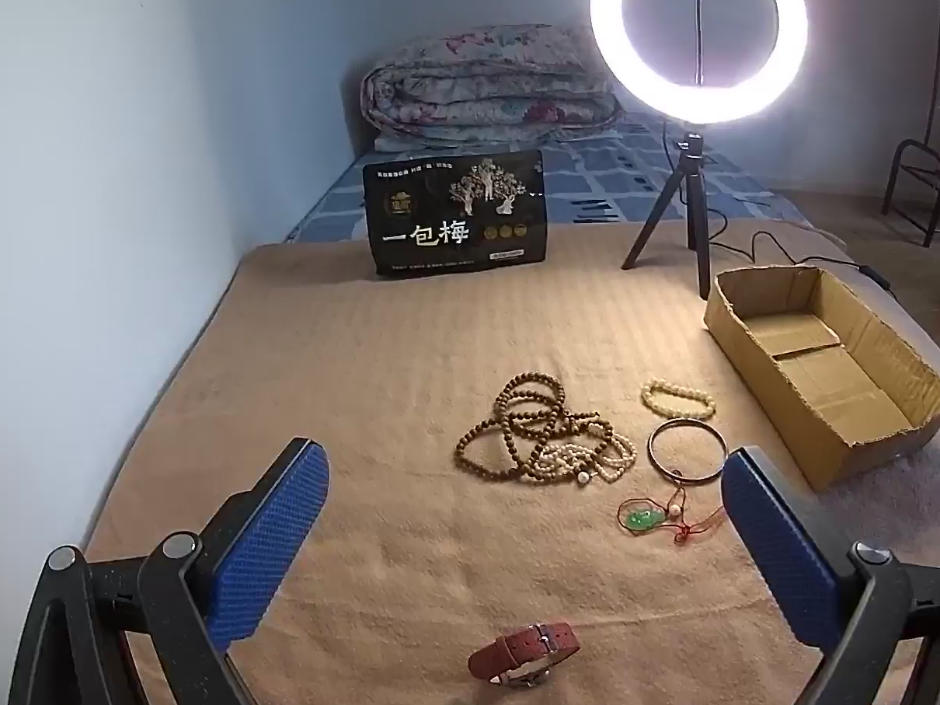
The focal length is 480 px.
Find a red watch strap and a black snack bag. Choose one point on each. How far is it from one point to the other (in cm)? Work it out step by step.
Red watch strap: pixel (523, 654), depth ≈ 20.5 cm
Black snack bag: pixel (456, 212), depth ≈ 61.0 cm
Offset across the image ≈ 31.9 cm
Depth offset = 61.0 - 20.5 = 40.5 cm
Straight-line distance = sqrt(offset across the image^2 + depth offset^2) = sqrt(31.9^2 + 40.5^2) = 51.6 cm
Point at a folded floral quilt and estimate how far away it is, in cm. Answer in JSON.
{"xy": [489, 83], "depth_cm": 117.2}
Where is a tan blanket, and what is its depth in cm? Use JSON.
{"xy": [393, 364], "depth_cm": 48.3}
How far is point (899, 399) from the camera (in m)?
0.373
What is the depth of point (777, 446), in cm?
36.8
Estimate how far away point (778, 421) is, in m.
0.375
